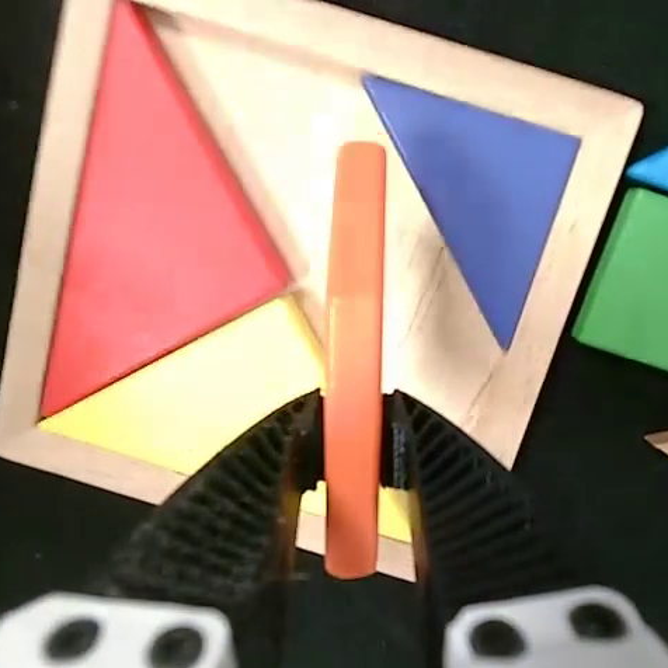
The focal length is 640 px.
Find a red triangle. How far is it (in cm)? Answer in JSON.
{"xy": [148, 225], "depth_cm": 14.9}
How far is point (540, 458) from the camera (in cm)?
15.8
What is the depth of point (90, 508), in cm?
16.9
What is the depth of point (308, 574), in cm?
16.9
